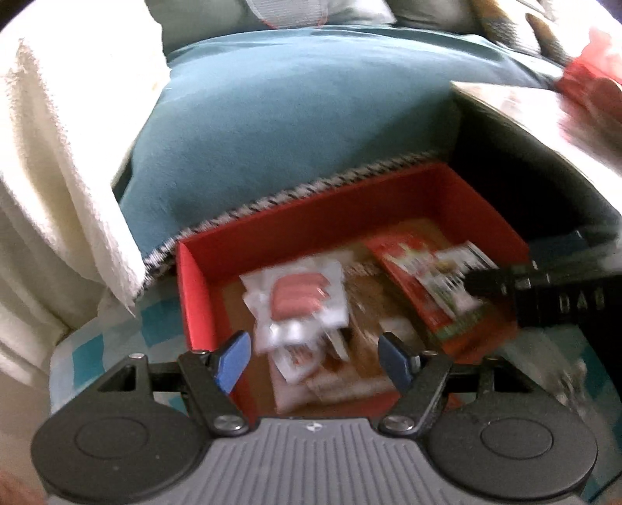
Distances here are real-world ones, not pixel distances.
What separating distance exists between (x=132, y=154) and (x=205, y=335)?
0.18m

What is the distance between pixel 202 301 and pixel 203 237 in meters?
0.06

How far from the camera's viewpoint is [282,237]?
0.27m

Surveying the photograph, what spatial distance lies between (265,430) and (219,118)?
0.748 feet

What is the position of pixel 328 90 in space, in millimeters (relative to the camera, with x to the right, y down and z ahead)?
(14, -163, 228)

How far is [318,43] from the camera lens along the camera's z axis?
13.45 inches

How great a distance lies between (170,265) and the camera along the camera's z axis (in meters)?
0.24

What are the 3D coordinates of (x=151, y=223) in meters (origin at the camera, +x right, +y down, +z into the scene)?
(-0.133, -0.037, 0.209)

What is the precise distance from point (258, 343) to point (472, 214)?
0.24 m

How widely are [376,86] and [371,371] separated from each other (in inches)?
10.31

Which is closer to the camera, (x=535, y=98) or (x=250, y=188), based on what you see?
(x=250, y=188)

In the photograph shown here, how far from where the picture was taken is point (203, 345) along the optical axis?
19.4cm

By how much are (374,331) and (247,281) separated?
0.12 metres

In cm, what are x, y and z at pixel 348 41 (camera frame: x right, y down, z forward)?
(5.4, -35.3, 34.5)

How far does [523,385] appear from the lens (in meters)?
0.07

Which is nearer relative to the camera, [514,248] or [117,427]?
[117,427]

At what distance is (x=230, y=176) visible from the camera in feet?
0.72

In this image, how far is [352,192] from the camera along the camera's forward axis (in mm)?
266

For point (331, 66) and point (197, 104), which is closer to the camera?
point (197, 104)

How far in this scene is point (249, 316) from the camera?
0.861 feet

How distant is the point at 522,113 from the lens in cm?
22.1

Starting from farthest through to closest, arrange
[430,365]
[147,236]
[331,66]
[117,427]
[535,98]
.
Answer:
[535,98], [331,66], [147,236], [430,365], [117,427]

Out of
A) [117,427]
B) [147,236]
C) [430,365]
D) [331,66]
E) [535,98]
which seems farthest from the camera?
[535,98]
